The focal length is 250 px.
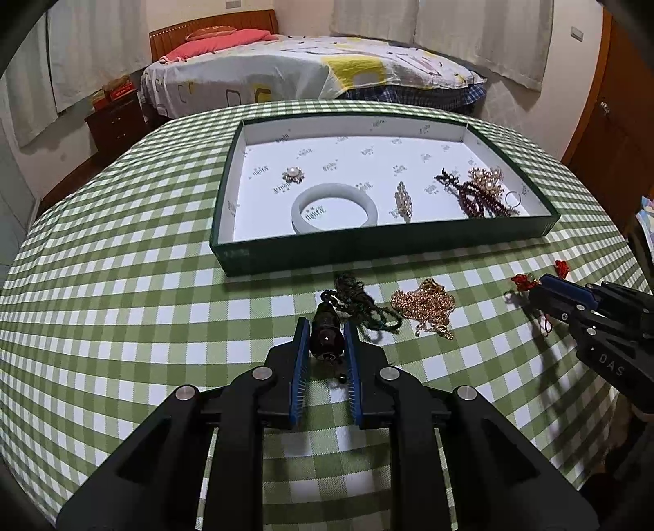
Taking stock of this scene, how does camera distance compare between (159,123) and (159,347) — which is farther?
(159,123)

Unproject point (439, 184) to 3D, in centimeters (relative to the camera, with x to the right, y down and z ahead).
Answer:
(12.1, -8.5, 24.3)

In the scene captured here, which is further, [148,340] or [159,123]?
[159,123]

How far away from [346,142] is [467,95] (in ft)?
4.467

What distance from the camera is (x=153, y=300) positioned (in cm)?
15.3

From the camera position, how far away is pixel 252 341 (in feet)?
0.464

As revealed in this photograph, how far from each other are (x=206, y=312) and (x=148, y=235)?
0.369 ft

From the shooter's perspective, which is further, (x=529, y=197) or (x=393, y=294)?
(x=529, y=197)

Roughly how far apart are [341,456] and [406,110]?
22.35 inches

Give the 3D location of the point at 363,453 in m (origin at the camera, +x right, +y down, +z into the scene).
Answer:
(0.019, 0.100, 0.104)

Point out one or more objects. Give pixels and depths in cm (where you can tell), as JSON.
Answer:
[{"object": "black cord necklace", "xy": [359, 302]}, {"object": "crystal brooch", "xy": [402, 199], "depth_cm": 21.0}, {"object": "green jewelry tray", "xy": [368, 248], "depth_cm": 16.9}, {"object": "gold chain", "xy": [425, 304]}, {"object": "white bangle", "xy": [334, 208]}, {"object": "pearl brooch", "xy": [293, 175], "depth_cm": 23.3}]

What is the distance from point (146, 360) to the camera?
0.414 feet

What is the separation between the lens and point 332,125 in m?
0.286

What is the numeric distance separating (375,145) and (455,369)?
0.862 ft

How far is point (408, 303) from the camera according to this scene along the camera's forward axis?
0.507ft

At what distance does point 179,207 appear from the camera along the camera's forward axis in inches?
8.41

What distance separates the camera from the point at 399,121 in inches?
11.56

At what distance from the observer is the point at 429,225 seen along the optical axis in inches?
6.13
